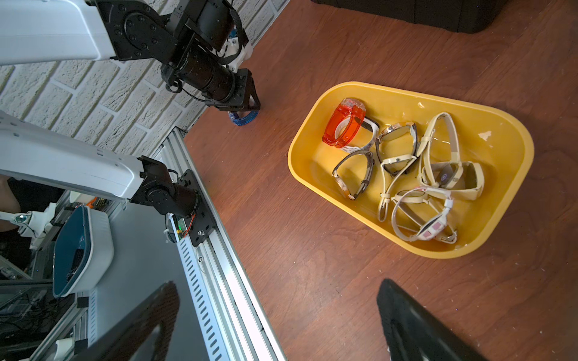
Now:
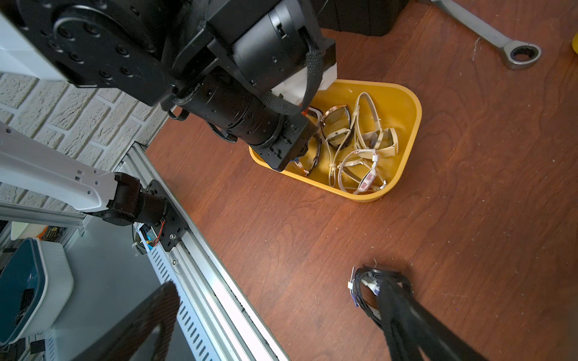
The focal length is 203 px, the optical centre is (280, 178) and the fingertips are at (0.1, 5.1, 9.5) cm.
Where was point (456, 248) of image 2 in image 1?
[551, 345]
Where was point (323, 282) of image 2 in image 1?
[356, 330]
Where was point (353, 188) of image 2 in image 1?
[411, 229]
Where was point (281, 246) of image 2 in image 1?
[310, 273]
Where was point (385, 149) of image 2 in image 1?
[464, 191]
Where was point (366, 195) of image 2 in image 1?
[432, 253]
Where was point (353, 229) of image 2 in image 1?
[402, 277]
